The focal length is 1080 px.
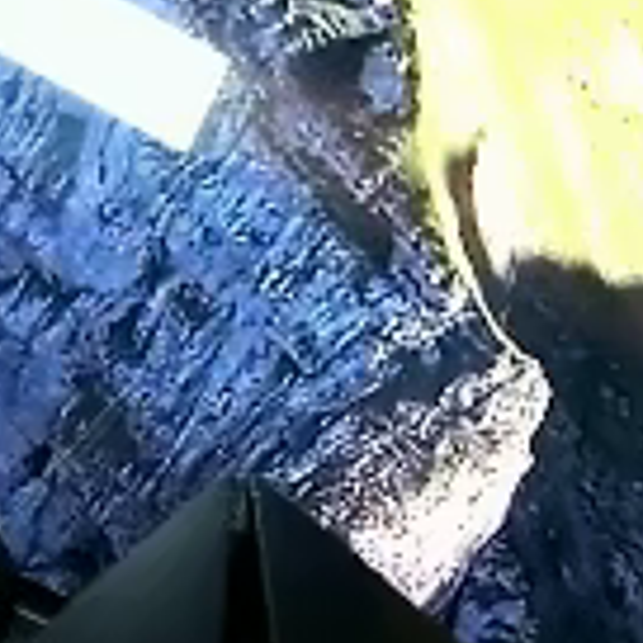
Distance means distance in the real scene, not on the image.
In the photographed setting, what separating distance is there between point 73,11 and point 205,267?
0.293 feet

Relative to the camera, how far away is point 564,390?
35.3 centimetres

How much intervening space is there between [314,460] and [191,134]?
0.12 m

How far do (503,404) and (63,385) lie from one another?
5.87 inches

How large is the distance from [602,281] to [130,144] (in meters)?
0.15

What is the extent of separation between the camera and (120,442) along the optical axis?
0.38 m

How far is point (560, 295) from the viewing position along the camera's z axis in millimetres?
343

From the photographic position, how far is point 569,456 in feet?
1.18

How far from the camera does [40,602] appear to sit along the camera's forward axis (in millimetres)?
399

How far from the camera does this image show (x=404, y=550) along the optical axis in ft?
1.23

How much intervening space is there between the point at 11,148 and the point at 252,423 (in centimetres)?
12.1

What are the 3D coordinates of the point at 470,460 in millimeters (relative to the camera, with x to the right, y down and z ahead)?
(49, 46, 364)

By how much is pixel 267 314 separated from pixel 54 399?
0.273 feet

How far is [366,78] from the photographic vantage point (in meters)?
0.33

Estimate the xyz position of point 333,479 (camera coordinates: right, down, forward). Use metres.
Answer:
(0.004, 0.054, 0.371)

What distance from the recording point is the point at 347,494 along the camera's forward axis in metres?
0.37

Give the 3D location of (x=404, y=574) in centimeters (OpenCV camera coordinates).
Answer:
(2.9, 8.8, 37.8)

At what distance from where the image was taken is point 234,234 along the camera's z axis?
34.8cm
